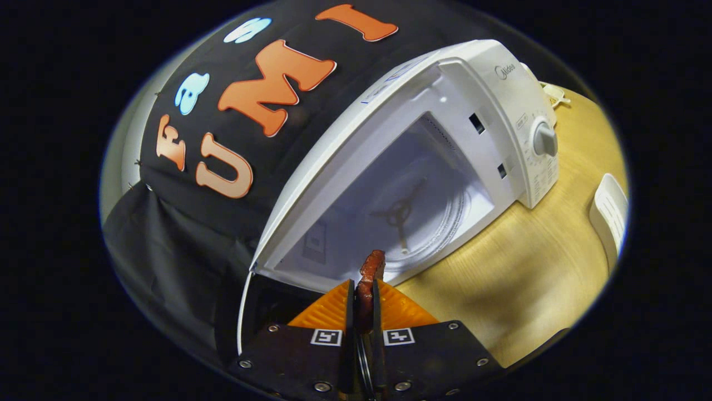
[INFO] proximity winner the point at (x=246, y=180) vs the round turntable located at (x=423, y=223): the round turntable located at (x=423, y=223)
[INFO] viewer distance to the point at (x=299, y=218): 6.6 inches
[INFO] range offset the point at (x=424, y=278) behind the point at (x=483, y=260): 2.5 inches
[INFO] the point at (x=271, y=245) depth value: 7.3 inches
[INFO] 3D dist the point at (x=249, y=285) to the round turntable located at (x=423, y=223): 11.3 inches
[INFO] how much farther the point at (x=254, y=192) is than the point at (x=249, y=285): 18.9 inches
